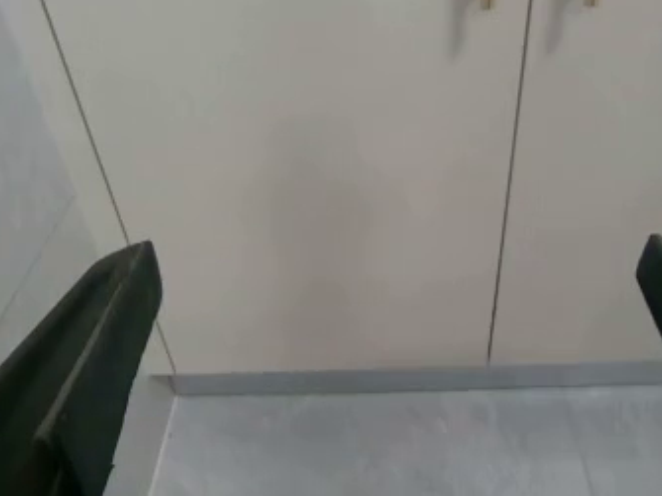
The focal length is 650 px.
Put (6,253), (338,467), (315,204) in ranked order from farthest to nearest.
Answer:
(338,467), (315,204), (6,253)

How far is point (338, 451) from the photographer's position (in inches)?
33.74

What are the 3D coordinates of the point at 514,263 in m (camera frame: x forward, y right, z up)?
(0.720, 0.208, -0.018)

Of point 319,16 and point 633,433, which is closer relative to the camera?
point 319,16

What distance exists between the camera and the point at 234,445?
2.876 ft

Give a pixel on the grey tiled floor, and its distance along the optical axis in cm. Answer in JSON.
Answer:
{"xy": [398, 481], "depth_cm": 81.3}

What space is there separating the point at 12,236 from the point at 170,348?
0.999 feet

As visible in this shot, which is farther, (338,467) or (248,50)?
(338,467)

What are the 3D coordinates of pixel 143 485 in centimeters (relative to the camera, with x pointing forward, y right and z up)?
(81.7, -24.1, -30.6)

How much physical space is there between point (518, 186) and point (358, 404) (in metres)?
0.416

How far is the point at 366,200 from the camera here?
668mm

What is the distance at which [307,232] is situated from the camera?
0.694m

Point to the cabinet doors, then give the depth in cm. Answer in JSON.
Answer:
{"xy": [317, 145], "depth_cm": 62.9}

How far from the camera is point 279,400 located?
0.929m

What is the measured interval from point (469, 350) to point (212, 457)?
0.376m

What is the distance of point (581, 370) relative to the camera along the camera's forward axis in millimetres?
914

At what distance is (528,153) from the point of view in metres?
0.631

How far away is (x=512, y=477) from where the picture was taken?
80.4 cm

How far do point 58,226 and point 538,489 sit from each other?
2.096 ft
